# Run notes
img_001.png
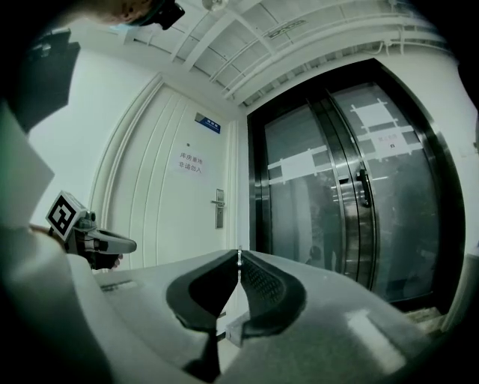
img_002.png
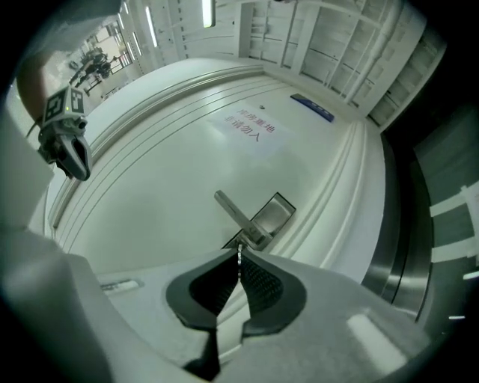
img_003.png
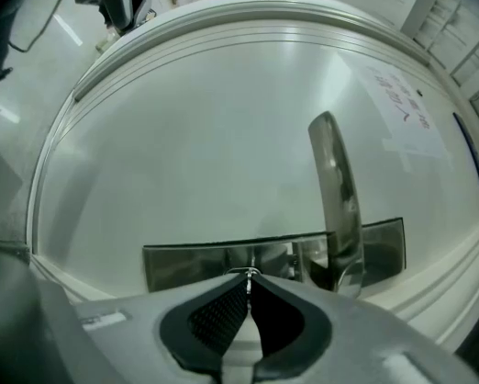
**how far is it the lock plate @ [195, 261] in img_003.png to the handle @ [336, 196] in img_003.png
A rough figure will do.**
Approximately 5 in.

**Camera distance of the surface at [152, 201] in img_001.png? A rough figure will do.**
Approximately 23 in.

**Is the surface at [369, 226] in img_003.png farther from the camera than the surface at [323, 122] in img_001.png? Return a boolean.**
False

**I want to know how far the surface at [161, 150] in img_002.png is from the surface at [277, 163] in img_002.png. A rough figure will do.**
Approximately 16 in.

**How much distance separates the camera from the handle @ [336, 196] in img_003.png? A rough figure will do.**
Approximately 3 in.

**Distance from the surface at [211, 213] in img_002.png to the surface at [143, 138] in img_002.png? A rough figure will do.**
Approximately 18 in.

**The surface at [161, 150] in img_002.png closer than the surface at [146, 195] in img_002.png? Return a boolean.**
False

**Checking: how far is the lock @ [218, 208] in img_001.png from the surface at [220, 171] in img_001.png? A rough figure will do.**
Approximately 13 in.

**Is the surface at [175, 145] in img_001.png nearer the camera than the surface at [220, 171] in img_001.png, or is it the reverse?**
The surface at [175, 145] in img_001.png.

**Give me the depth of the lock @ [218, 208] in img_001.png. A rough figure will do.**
Approximately 36 in.

